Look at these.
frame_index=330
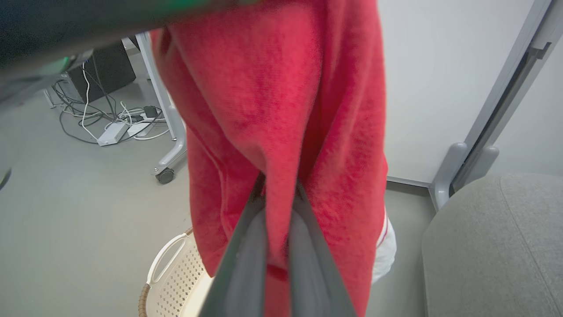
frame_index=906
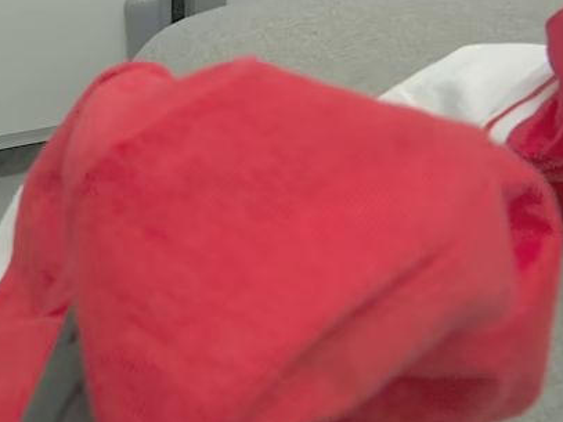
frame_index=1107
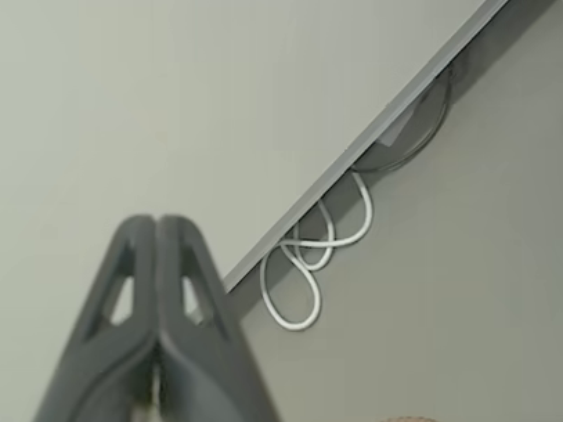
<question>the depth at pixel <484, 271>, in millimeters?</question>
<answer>Its depth is about 692 millimetres.</answer>
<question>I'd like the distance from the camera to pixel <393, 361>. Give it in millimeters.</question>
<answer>I'd say 719 millimetres.</answer>
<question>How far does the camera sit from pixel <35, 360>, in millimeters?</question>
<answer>Depth: 862 millimetres.</answer>
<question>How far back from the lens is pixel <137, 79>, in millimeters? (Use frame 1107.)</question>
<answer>Looks like 682 millimetres.</answer>
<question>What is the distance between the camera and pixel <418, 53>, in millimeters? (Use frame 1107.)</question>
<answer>About 757 millimetres.</answer>
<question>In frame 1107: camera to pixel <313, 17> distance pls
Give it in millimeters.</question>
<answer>The depth is 700 millimetres.</answer>
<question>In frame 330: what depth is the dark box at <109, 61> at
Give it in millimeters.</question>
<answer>The depth is 1531 millimetres.</answer>
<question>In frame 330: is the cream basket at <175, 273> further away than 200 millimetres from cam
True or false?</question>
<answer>True.</answer>
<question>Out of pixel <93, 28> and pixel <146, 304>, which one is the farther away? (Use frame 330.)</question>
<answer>It's pixel <146, 304>.</answer>
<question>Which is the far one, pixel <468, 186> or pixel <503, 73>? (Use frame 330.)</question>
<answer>Pixel <503, 73> is further.</answer>
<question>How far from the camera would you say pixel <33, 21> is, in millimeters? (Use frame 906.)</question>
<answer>That's 698 millimetres.</answer>
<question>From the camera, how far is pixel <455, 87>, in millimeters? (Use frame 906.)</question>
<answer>Approximately 323 millimetres.</answer>
